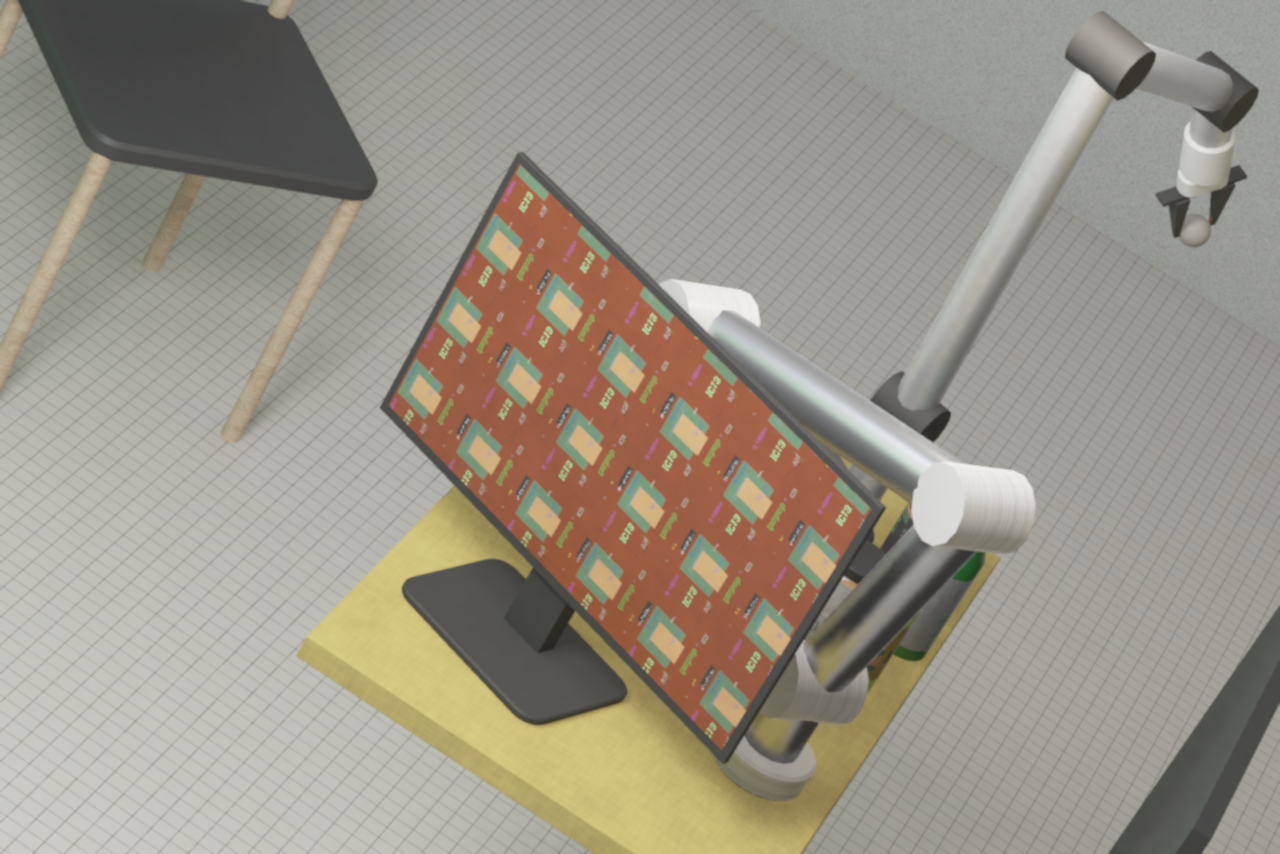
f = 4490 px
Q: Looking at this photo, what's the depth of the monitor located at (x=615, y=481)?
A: 4.50m
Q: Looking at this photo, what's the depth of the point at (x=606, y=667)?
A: 4.64m
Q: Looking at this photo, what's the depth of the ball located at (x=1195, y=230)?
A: 5.31m
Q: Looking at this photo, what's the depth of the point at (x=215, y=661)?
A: 5.83m
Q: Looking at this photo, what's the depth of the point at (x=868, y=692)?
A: 4.82m
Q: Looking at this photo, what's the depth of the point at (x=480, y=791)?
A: 5.87m
